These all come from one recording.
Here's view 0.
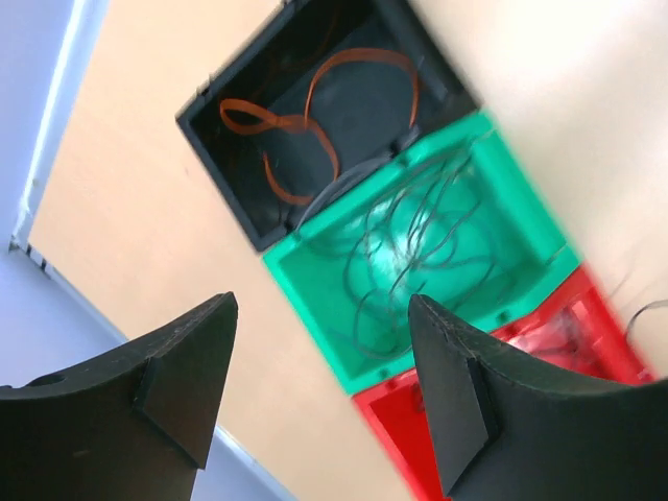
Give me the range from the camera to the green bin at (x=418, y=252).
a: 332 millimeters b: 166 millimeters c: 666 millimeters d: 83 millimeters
a
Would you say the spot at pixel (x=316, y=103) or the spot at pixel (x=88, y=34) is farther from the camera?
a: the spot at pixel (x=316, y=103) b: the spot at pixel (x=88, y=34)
b
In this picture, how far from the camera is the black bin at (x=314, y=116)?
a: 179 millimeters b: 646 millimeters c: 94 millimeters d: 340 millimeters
d
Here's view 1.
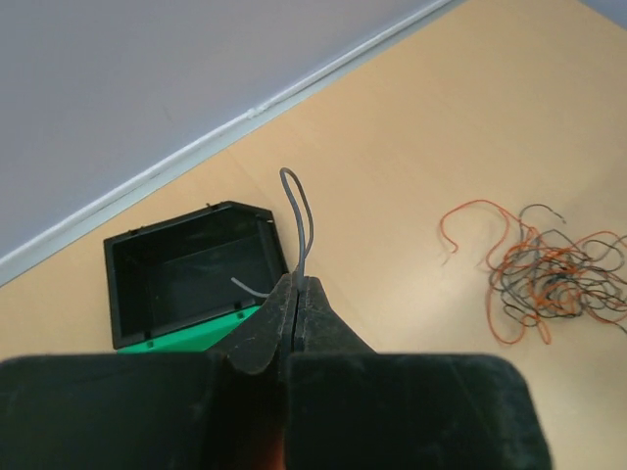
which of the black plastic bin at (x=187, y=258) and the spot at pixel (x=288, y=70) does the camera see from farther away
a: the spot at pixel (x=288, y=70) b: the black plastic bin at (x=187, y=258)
a
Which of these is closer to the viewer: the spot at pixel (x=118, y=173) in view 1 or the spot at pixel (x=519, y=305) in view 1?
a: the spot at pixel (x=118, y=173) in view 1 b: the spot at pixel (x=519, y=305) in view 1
b
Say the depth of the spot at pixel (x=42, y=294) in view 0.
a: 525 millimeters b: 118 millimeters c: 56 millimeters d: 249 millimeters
a
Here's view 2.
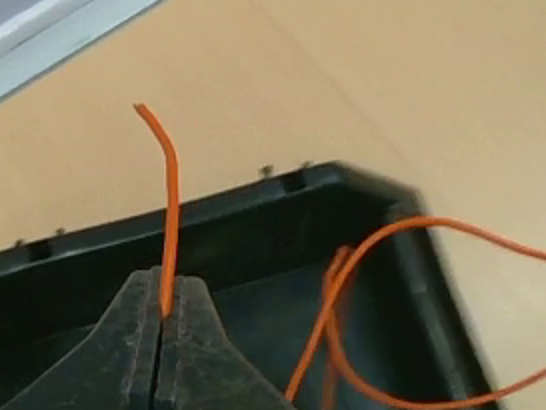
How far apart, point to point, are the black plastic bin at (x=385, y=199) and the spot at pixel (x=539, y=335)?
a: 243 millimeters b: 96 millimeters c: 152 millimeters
b
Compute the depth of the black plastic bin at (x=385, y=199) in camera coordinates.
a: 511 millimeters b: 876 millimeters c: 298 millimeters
c
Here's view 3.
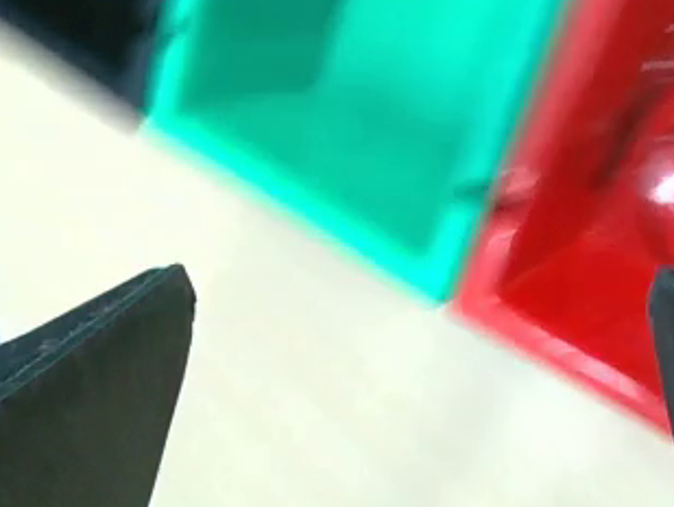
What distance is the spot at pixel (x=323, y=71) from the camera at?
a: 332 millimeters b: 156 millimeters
a
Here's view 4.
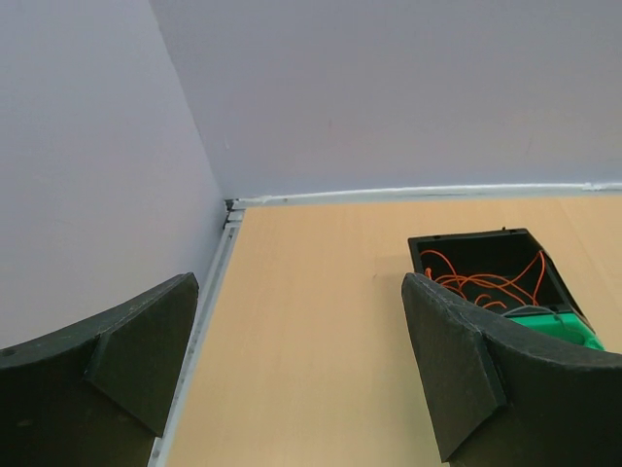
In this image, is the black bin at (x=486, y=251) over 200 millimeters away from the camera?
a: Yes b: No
a
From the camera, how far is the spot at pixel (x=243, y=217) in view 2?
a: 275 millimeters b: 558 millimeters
a
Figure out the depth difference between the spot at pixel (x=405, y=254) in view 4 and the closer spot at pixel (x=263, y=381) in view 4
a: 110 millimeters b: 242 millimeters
a
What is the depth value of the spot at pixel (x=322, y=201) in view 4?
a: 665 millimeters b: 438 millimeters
a
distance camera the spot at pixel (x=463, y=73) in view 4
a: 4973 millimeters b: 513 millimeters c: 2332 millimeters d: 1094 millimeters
b
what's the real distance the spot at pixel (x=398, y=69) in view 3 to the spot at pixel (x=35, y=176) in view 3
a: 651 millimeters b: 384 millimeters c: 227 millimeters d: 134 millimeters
c
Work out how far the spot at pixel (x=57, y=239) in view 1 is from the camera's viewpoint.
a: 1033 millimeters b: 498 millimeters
b
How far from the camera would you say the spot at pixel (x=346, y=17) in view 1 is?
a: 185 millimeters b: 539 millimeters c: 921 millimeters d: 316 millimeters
b
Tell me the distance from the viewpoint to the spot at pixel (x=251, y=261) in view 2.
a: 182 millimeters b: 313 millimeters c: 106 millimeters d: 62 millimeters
b
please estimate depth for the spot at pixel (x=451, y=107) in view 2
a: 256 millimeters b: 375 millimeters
b
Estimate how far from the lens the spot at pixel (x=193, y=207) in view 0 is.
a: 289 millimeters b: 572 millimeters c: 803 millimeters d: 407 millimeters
d
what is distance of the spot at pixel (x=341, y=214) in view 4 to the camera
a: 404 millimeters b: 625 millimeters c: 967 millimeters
b
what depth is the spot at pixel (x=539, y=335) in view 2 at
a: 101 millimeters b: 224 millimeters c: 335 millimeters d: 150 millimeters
c
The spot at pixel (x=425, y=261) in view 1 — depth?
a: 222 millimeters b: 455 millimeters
b
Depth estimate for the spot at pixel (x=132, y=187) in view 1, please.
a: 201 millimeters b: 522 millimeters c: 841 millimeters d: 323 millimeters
b
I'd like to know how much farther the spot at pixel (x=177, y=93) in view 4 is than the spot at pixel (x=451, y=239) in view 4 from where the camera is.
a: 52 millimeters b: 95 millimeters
b
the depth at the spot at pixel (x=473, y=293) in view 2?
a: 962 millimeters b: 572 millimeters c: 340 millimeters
c
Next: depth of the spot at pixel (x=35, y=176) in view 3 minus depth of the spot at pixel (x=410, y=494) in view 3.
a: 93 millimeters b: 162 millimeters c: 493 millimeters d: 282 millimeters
a
